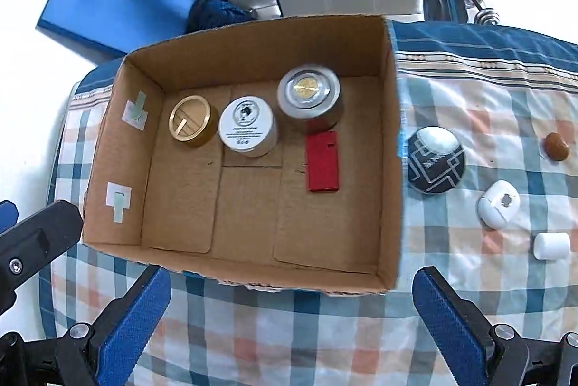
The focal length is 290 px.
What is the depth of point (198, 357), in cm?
32.6
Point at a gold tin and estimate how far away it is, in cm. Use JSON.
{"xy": [194, 120], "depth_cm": 35.4}
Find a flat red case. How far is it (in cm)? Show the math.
Location: (323, 168)
Endpoints: (306, 161), (337, 160)
Apparent size = √((337 - 306)² + (161 - 160)²) = 31 px
Actual size ≈ 3.5 cm
Depth = focal length · actual size / apparent size = 290 · 3.5 / 31 = 32.7 cm
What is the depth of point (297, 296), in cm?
31.1
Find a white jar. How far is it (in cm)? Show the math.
Location: (248, 126)
Endpoints: (219, 136), (274, 118)
Apparent size = √((274 - 219)² + (136 - 118)²) = 58 px
Actual size ≈ 6.8 cm
Depth = focal length · actual size / apparent size = 290 · 6.8 / 58 = 34.0 cm
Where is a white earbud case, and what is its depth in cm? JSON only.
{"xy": [500, 203], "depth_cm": 26.3}
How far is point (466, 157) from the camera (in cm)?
29.4
